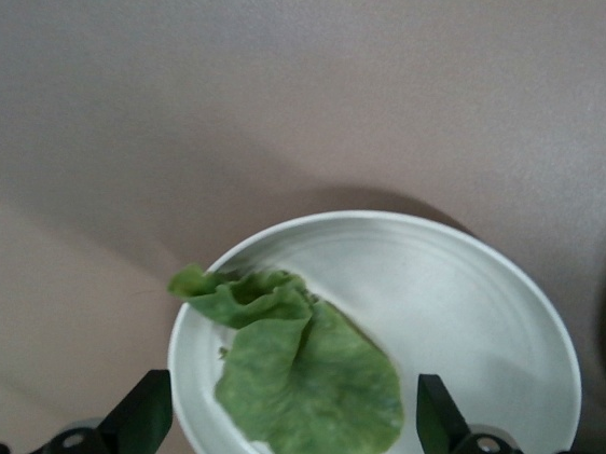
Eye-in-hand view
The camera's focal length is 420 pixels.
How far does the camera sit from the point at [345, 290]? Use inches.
Around 8.1 in.

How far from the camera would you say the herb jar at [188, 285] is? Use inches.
This image doesn't seem to have a herb jar in it.

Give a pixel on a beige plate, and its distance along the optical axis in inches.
[468, 328], 7.8 in

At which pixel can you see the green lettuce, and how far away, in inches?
[307, 372], 8.4 in

